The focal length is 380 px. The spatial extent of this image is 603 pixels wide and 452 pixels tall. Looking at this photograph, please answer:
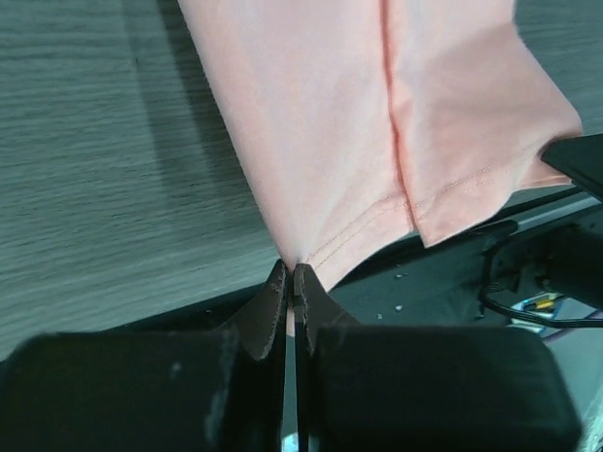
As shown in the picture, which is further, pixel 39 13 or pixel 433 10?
pixel 433 10

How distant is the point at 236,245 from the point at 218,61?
0.090 metres

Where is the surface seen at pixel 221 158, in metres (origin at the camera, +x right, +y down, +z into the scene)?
(-0.038, -0.032, 0.183)

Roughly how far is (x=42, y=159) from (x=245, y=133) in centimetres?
8.0

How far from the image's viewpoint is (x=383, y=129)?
0.205 metres

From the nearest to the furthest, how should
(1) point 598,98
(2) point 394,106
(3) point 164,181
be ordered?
(3) point 164,181 → (2) point 394,106 → (1) point 598,98

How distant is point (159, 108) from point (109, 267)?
75 millimetres

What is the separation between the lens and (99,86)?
0.150 meters

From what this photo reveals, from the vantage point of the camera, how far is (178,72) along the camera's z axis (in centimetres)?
16.2

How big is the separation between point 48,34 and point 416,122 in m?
0.172

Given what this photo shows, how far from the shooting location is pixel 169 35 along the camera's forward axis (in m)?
0.156

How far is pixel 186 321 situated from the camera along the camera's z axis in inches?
7.91

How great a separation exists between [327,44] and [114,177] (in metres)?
0.114

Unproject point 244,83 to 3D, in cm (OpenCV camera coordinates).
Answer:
(-2.3, -5.9, 15.6)

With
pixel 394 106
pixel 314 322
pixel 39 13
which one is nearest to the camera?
pixel 314 322

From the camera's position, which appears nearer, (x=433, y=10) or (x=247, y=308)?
(x=247, y=308)

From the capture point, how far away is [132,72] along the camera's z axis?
0.154 meters

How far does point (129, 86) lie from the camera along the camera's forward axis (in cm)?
15.5

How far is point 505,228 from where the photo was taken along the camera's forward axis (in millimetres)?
314

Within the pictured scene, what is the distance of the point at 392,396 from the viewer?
3.1cm

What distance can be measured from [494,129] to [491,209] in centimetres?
4.5

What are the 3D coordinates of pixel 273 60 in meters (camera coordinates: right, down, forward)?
(-0.012, -0.072, 0.166)
